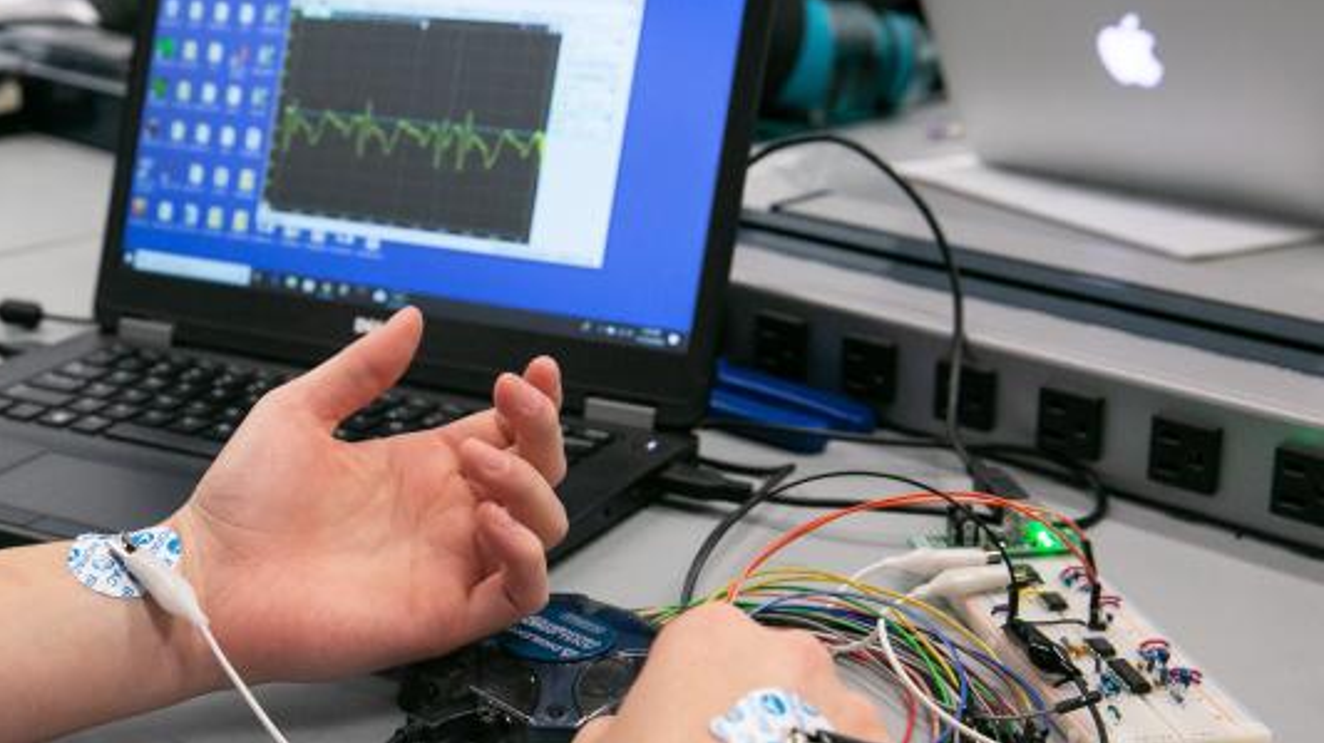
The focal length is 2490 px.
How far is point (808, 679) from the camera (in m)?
0.811
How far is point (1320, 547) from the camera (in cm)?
100.6
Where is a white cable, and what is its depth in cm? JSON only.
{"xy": [199, 622], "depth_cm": 86.4}
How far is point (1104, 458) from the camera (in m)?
1.060
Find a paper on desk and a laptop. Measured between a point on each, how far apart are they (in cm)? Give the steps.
Paper on desk: pixel (1109, 212), depth ≈ 125.3 cm
Laptop: pixel (378, 195), depth ≈ 108.5 cm
Gap across the image ≈ 36.4 cm
Depth gap = 125.3 - 108.5 = 16.8 cm
Distance = √(gap across the image² + depth gap²) = √(36.4² + 16.8²) = 40.1 cm
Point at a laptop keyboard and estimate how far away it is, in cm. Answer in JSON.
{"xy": [199, 403], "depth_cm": 107.1}
